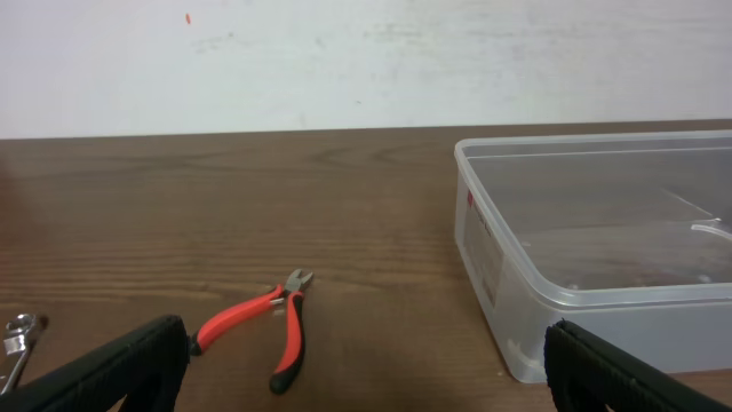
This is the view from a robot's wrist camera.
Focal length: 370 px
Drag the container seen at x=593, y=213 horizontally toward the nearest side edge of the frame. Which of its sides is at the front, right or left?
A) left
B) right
B) right
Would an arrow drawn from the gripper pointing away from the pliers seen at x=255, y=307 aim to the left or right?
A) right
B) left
A) right
